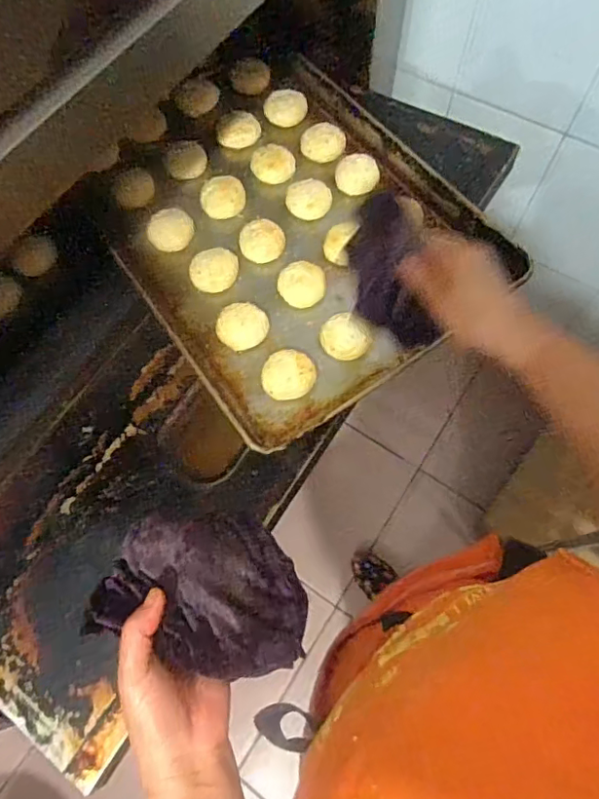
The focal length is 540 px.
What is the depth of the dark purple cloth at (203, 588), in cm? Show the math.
Edge pixels: (85, 609), (308, 609)
Physical span ≈ 16.9 cm
Span in pixels = 308 − 85 = 223 px
Distance from the camera = focal length × physical span ÷ span in pixels = 540 × 16.9 ÷ 223 = 40.9 cm
